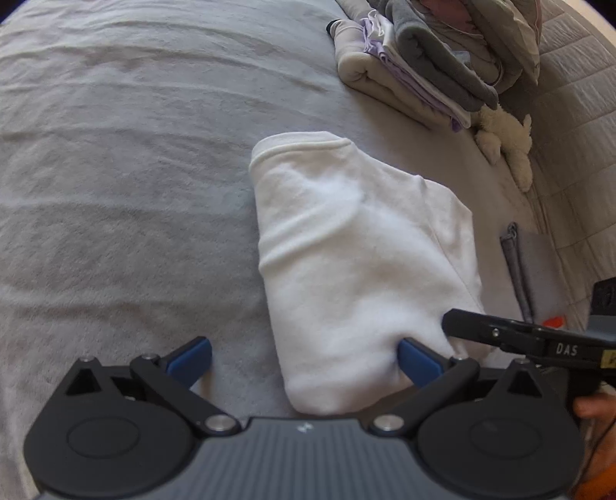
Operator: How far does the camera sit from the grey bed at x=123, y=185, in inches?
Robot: 5.5
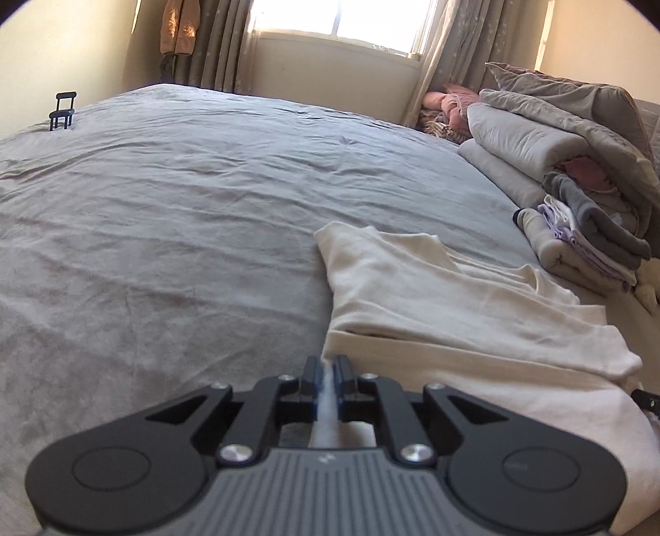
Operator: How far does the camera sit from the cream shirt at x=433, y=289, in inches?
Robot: 9.2
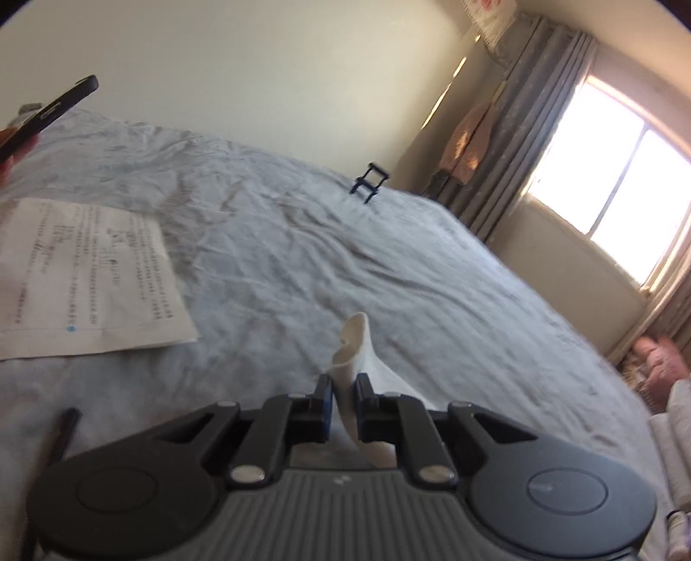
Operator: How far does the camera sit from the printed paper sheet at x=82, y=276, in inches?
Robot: 6.7
